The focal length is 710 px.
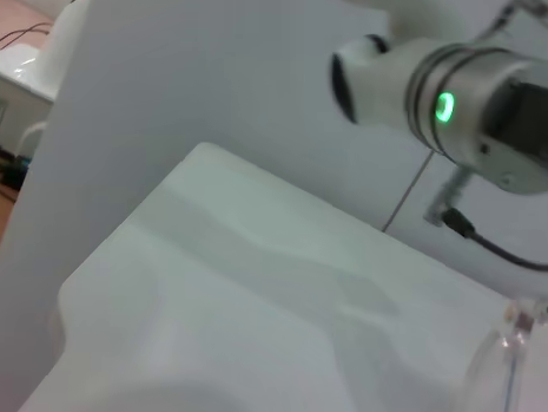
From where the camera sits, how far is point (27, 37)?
2.323 meters

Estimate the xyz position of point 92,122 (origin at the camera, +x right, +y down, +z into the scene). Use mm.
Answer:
(-191, -88, 750)

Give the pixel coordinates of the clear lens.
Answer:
[495, 400]

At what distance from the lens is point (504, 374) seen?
58.7cm

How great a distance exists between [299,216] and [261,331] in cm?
22.8

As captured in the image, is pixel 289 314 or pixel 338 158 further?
pixel 338 158

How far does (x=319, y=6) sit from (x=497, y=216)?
0.280m

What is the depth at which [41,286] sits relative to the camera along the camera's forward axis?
82.2 centimetres

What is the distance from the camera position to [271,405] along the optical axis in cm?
39.3

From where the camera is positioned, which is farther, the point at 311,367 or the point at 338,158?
the point at 338,158

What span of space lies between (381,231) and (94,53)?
347mm

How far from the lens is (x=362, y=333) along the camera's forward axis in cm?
52.5

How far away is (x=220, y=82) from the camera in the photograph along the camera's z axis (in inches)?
28.42

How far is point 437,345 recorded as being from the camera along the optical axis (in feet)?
1.886

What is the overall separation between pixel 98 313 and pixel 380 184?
416mm

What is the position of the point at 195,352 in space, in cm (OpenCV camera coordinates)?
(-4.4, 8.2, 40.1)

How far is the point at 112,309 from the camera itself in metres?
0.399

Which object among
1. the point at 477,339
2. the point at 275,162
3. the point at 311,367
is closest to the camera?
the point at 311,367
